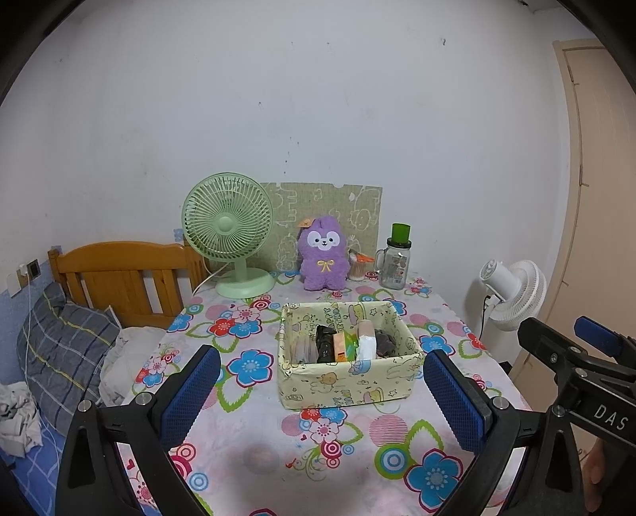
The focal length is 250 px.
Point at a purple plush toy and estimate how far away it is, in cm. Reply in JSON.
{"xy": [324, 254], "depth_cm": 66.5}
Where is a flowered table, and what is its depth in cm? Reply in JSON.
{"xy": [278, 457], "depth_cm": 24.9}
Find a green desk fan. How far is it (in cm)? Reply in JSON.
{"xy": [228, 234], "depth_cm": 50.9}
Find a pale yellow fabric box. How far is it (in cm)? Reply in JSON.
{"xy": [349, 387], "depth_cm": 30.5}
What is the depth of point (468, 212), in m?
0.76
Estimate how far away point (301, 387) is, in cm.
29.2
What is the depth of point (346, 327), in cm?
43.8
